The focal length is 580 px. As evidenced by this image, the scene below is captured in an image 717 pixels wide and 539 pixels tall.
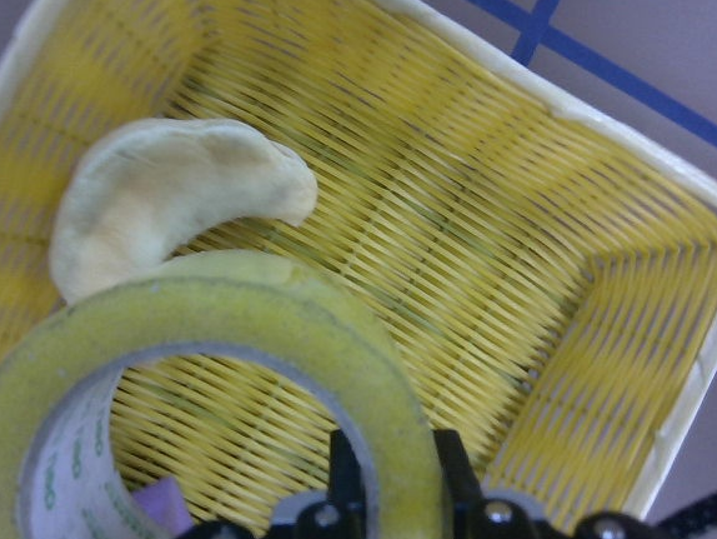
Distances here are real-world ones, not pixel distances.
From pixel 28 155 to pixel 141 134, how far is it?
41mm

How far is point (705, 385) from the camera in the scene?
9.56 inches

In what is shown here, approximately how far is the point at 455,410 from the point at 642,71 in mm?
195

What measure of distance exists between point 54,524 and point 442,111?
0.206 m

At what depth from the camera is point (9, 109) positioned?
19.4 cm

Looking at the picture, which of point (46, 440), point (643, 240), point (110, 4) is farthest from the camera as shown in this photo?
point (643, 240)

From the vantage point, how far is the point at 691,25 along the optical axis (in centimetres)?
29.3

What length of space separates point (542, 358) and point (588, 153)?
0.110 m

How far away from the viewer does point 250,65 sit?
264 mm

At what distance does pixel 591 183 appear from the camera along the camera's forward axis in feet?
0.838

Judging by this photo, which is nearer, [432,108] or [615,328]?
[432,108]

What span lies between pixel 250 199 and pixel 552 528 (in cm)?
16.8

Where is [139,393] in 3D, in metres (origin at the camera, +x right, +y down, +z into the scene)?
(-0.102, 0.057, 0.270)

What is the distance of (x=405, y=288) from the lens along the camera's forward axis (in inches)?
11.19

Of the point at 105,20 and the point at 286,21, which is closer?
the point at 105,20

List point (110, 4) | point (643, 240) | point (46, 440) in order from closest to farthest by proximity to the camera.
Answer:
point (46, 440) < point (110, 4) < point (643, 240)

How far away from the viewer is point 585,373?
280 millimetres

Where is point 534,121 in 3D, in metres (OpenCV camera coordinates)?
(0.070, -0.059, 0.233)

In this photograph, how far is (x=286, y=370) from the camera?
0.428 feet

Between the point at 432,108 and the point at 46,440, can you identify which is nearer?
the point at 46,440

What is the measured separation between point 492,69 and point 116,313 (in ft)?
0.519

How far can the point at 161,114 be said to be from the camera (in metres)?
0.260

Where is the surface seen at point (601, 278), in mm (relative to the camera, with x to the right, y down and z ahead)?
(121, 4, 292)
